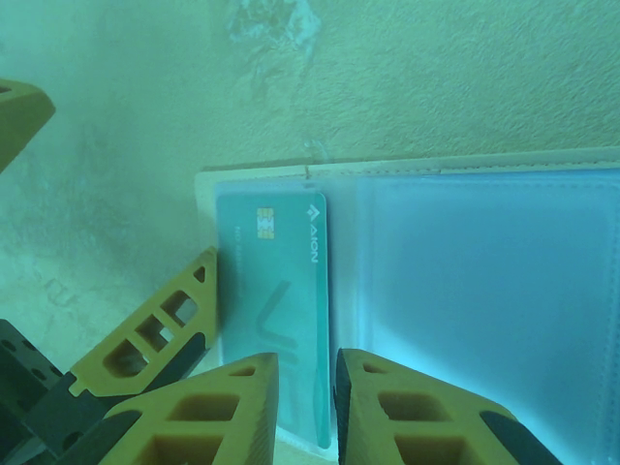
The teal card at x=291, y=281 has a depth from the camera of 13 cm.
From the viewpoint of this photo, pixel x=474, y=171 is 10 cm away.
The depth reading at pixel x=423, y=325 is 11 cm.
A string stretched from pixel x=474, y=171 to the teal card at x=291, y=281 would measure 7 cm.
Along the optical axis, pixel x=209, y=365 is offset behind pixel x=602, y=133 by 9 cm.
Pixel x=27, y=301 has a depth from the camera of 31 cm.
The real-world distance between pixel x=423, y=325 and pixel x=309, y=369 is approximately 5 cm.
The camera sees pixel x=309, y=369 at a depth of 13 cm.
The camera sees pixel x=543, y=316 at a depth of 9 cm.
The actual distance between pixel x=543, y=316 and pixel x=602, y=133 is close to 4 cm.
